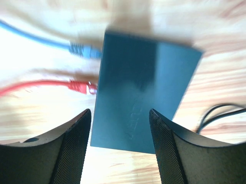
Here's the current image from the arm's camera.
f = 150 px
The breadth of the switch at pixel x=142, y=92 is about 97 mm.
Seen from the camera, of the grey plug at pixel x=82, y=50 and the red plug at pixel x=81, y=86 the further one is the red plug.
Measured from the camera, the switch at pixel x=142, y=92 is 169 mm away.
